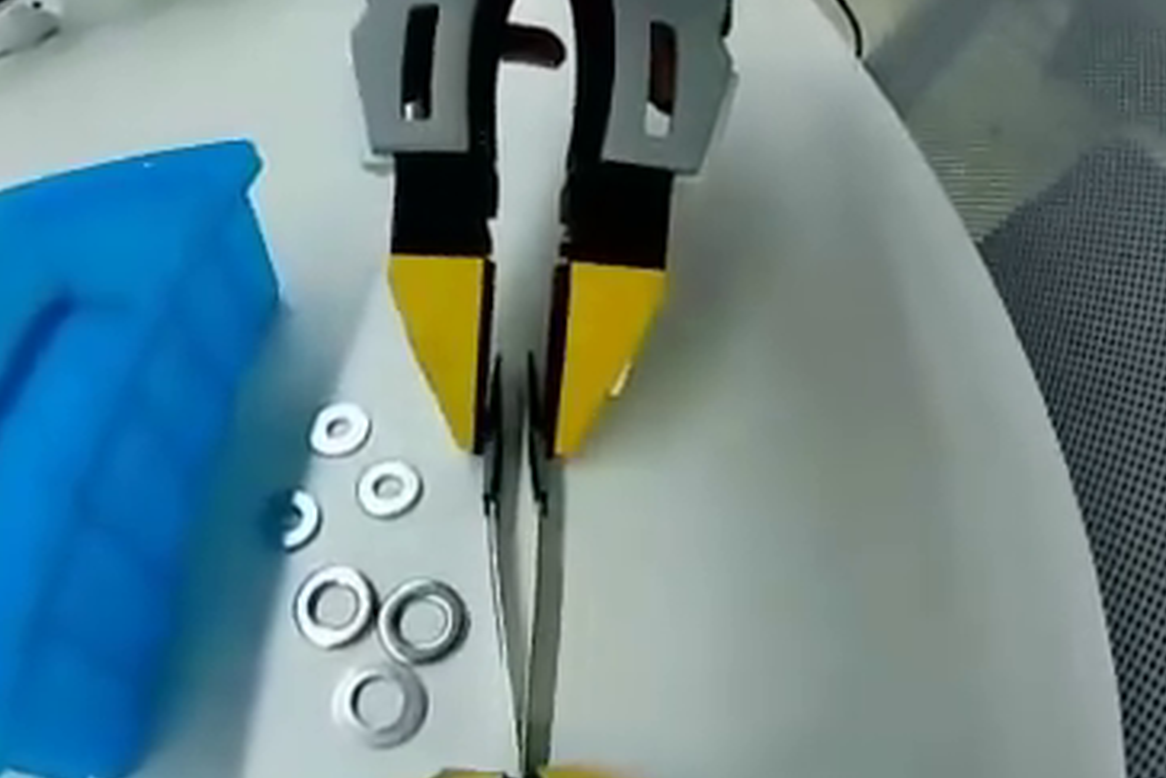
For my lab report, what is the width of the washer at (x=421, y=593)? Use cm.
1.9 cm
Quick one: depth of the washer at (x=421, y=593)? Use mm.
146 mm
